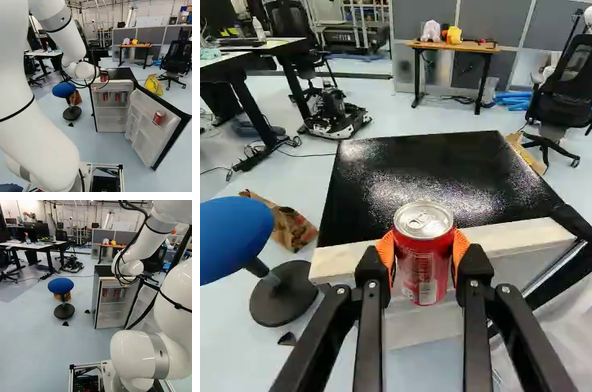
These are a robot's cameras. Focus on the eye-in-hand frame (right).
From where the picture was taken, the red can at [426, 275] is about 0.18m away.
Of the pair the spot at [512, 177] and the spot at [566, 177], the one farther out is the spot at [566, 177].
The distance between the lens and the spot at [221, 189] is 1.73m.
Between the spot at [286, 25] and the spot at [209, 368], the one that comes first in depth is the spot at [209, 368].
